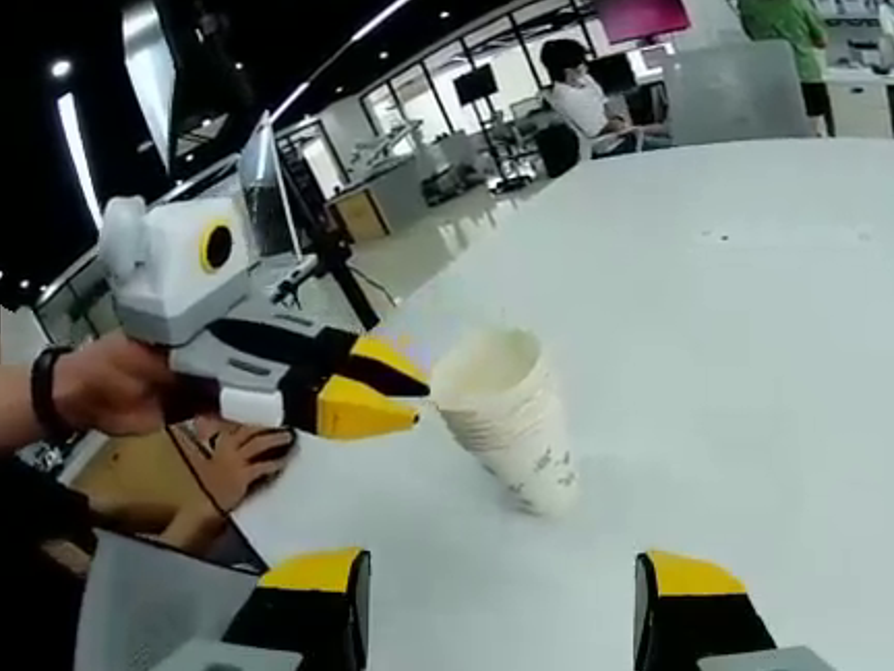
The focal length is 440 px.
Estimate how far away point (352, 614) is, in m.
0.078
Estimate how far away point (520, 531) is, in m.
0.285
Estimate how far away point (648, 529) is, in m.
0.247
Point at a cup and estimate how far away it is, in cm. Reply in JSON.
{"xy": [499, 415], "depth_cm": 22.7}
